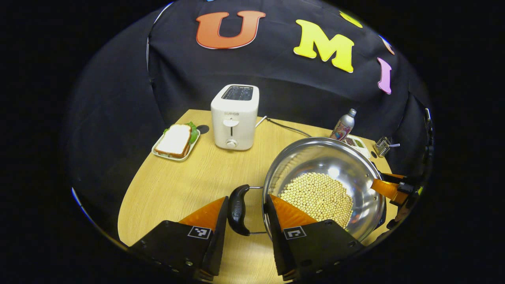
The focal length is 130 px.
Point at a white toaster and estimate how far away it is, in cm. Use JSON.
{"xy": [234, 116], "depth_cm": 29.1}
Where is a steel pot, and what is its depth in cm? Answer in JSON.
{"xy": [335, 157], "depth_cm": 23.1}
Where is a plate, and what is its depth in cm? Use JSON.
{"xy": [170, 157], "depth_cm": 31.6}
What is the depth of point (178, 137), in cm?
34.9
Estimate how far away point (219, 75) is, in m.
0.495
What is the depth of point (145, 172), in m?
0.274
